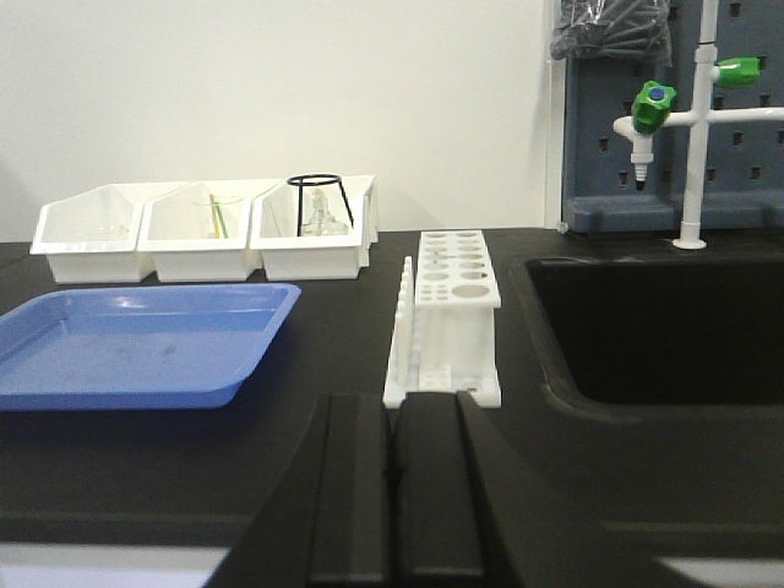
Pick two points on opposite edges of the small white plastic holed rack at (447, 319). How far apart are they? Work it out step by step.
True size ≈ 8.4 cm
Edges: (395, 319), (493, 319)
Apparent size = 493 - 395 = 98 px
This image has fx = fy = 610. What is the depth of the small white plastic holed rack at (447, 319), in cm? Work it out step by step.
Distance from the camera = focal length * true size / apparent size = 610 * 8.4 / 98 = 52.3 cm
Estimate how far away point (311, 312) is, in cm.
72.5
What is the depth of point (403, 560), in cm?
7.7
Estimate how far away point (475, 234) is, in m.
0.66
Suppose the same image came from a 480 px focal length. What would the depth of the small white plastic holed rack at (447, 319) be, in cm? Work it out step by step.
Distance from the camera = focal length * true size / apparent size = 480 * 8.4 / 98 = 41.1 cm
